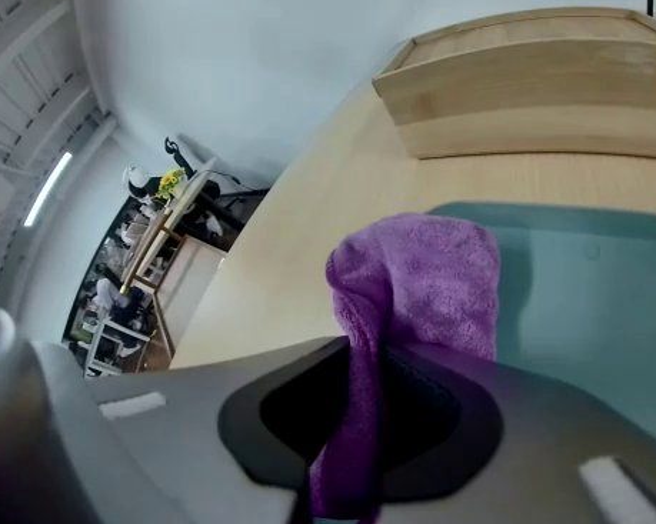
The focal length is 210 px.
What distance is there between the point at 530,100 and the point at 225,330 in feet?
1.059

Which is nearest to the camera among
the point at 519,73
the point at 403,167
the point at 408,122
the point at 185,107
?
the point at 519,73

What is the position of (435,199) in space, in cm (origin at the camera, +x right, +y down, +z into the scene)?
(7.8, -4.6, 14.0)

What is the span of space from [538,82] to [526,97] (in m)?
0.012

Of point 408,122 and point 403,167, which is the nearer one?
point 408,122

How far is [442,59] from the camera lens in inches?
3.18

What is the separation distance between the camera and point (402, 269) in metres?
0.099

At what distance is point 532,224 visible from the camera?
87 millimetres

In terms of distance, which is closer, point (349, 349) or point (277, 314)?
point (349, 349)

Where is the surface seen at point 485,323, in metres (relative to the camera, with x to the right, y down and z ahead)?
(0.076, 0.033, 0.089)

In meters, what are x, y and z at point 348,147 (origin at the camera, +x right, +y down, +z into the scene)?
(0.022, -0.148, 0.256)

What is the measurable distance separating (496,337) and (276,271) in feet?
0.618

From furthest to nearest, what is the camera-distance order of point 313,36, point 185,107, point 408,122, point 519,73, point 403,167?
point 185,107, point 313,36, point 403,167, point 408,122, point 519,73

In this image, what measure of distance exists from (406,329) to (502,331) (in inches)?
1.90

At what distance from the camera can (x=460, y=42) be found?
10.0 cm

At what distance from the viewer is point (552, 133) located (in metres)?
0.076

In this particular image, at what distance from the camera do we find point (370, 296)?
10.1 centimetres

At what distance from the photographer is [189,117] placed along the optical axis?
1.383 metres

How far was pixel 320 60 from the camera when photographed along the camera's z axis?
1.942ft

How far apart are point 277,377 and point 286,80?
1.057 m

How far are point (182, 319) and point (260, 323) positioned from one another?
0.472m

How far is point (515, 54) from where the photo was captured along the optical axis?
0.178 ft

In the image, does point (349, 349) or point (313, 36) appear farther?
point (313, 36)
